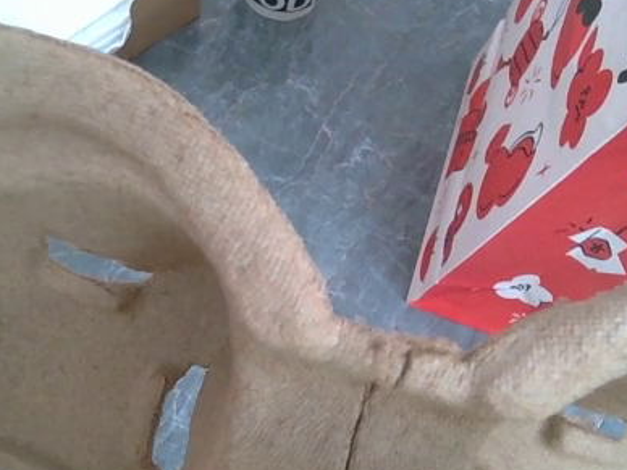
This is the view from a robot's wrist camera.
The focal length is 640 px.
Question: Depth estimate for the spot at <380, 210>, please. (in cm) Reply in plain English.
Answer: From the viewpoint of this photo, the spot at <380, 210> is 45.6 centimetres away.

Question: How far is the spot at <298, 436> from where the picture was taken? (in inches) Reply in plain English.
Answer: From where the picture was taken, the spot at <298, 436> is about 2.6 inches away.

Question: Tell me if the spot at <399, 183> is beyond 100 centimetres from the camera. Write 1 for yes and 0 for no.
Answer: 0

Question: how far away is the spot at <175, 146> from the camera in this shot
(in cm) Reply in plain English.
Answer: In camera coordinates, the spot at <175, 146> has a depth of 6.3 centimetres.

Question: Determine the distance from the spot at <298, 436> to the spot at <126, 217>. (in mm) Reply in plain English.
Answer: The straight-line distance between the spot at <298, 436> and the spot at <126, 217> is 36 millimetres.

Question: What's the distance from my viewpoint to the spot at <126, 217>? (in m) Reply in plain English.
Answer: Relative to the camera, the spot at <126, 217> sits at a depth of 0.081 metres.

